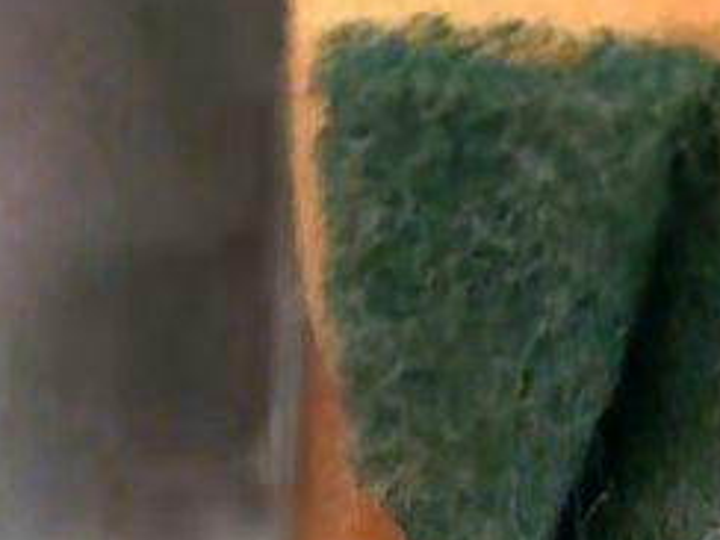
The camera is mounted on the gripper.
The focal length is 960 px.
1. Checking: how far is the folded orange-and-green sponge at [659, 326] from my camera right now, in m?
0.073
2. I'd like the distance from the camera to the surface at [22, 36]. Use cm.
8.8
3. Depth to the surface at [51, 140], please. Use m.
0.090
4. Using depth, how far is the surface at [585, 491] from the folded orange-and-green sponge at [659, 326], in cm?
1.6
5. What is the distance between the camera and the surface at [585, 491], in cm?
7.9
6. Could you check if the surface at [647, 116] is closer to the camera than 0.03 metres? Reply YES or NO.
NO
